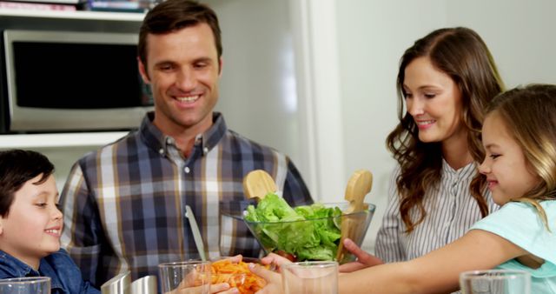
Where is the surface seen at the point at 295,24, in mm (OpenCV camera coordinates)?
(62, -424, 3010)

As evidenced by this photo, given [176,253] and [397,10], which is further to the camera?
[397,10]

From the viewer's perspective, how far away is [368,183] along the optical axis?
179 centimetres

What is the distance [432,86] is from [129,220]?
89 centimetres

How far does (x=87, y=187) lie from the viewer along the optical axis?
91.7 inches

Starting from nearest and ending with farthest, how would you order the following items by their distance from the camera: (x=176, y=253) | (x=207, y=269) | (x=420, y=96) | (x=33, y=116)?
(x=207, y=269), (x=420, y=96), (x=176, y=253), (x=33, y=116)

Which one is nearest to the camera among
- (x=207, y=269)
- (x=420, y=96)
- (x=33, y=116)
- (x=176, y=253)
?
(x=207, y=269)

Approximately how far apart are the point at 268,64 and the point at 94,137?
0.74m

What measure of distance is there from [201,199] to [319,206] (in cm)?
67

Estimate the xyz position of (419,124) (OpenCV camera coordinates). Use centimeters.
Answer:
(32, -5, 195)

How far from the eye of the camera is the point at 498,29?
250 cm

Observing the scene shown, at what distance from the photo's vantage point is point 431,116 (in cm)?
192

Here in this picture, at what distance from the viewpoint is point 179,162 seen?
2.36m

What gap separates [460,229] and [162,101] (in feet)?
2.99

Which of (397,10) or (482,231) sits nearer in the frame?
(482,231)

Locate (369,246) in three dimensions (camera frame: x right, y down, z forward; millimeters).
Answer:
(322, 350, 3043)

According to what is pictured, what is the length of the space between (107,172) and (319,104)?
2.91 feet

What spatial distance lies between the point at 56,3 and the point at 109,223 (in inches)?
40.0

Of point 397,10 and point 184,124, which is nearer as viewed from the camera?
point 184,124

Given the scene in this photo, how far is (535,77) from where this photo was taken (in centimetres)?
237

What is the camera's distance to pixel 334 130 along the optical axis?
9.82 ft

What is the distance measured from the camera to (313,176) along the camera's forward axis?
3.00m

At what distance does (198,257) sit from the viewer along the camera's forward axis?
87.6 inches
